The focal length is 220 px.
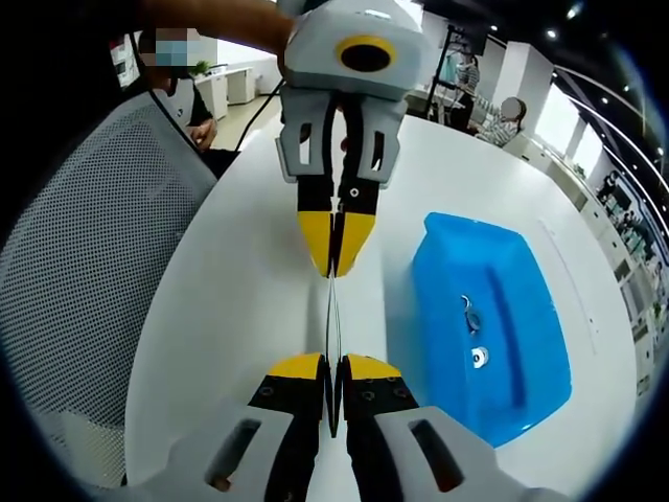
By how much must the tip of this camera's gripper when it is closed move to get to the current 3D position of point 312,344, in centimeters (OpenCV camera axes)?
(-2.0, -0.2, 1.5)

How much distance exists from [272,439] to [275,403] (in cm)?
1.9

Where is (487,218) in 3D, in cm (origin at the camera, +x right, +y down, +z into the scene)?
(22.2, -5.5, 26.6)

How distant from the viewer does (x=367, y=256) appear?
194 mm

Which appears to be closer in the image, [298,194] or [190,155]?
[298,194]

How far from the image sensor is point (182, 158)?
0.193m

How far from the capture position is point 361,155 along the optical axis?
0.415ft

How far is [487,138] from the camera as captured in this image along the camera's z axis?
1.425m

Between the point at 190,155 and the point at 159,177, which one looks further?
the point at 190,155

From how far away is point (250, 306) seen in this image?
5.96 inches

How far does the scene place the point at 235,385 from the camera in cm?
11.5

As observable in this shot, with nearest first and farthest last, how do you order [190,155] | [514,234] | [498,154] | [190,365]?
[190,365], [514,234], [190,155], [498,154]

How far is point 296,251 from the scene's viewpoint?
0.618 feet

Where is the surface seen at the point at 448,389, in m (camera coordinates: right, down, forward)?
(0.066, 0.078, 0.099)

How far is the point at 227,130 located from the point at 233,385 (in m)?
2.892

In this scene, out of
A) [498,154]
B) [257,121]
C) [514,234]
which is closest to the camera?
[514,234]

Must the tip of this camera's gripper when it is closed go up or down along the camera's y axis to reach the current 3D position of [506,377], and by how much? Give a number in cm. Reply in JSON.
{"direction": "down", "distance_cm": 4.2}

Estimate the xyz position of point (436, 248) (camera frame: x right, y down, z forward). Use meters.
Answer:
(0.070, -0.005, 0.143)

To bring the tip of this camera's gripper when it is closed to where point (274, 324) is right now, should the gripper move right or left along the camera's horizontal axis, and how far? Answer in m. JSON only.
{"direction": "left", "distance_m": 0.047}

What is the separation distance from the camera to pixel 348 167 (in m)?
0.131

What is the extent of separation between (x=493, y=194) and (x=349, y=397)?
1.363ft

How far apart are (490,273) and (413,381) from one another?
0.474ft

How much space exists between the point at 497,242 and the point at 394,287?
0.378 ft

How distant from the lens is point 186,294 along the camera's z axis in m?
0.148

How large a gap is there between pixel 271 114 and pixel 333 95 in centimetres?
319.4

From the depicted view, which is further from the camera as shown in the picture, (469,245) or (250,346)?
(469,245)

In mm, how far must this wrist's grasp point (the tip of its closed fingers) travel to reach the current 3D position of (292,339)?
38
